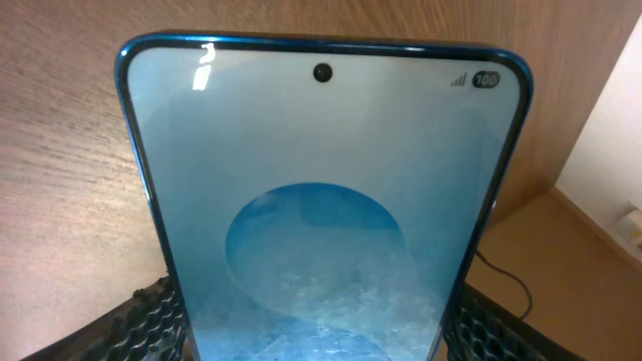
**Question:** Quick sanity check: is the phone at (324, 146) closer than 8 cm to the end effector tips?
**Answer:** Yes

